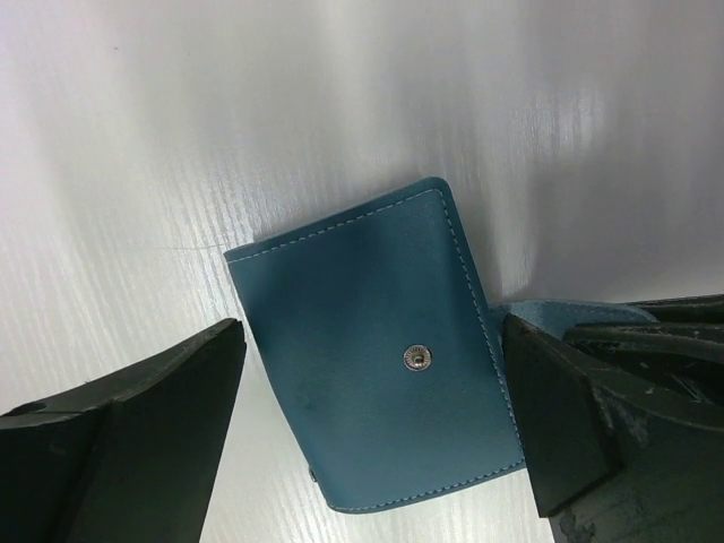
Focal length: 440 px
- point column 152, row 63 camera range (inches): 6
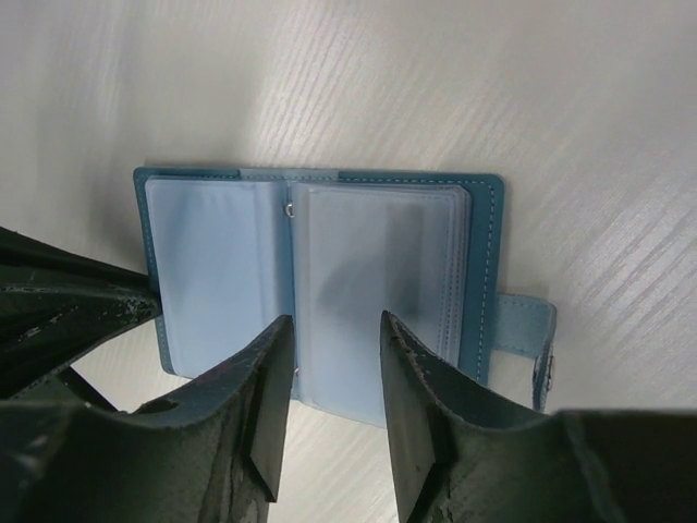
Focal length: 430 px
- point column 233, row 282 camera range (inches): 7
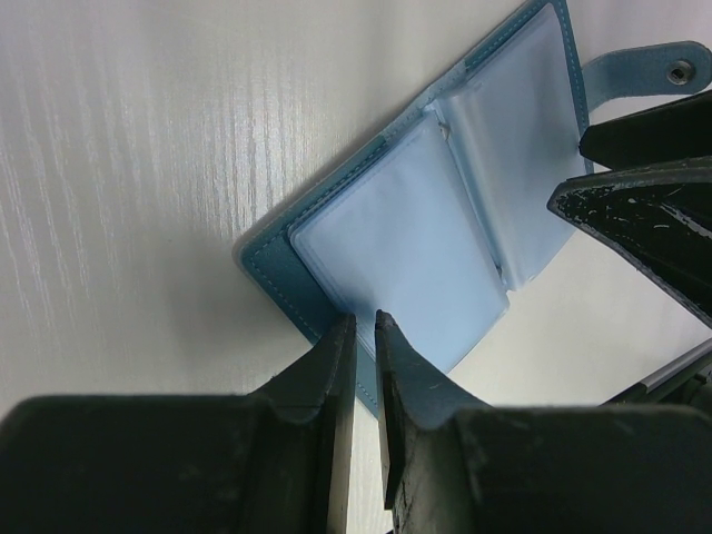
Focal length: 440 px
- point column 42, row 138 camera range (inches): 4
